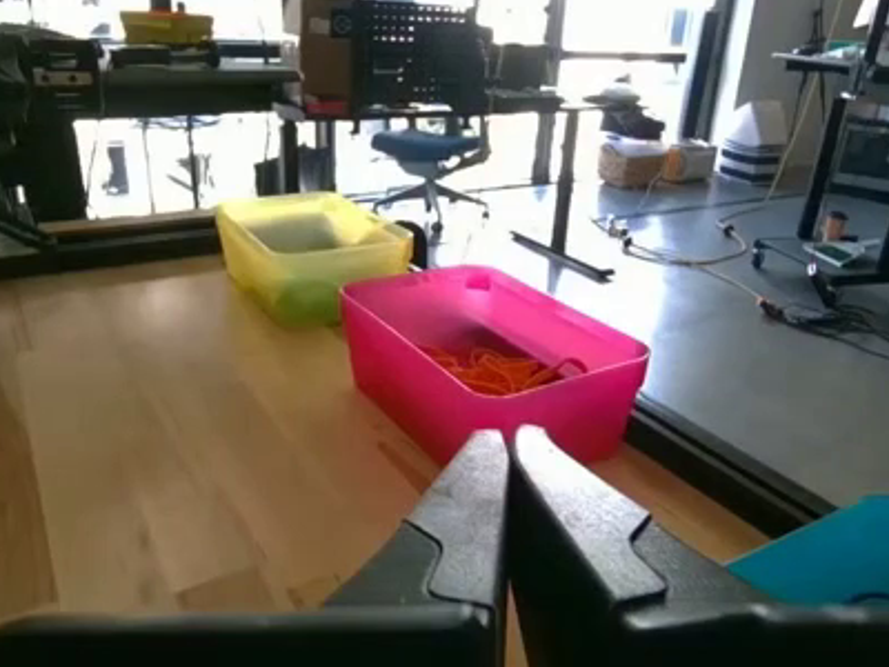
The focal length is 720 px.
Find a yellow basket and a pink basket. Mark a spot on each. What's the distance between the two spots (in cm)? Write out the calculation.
Yellow basket: pixel (152, 25), depth: about 137.5 cm
Pink basket: pixel (458, 310), depth: about 55.3 cm
Offset in the image plane: about 81.3 cm
Depth offset = 137.5 - 55.3 = 82.2 cm
Total distance = sqrt(offset in the image plane^2 + depth offset^2) = sqrt(81.3^2 + 82.2^2) = 115.6 cm
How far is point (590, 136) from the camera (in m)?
4.717
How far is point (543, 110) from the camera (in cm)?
308.4
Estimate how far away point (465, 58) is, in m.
2.676
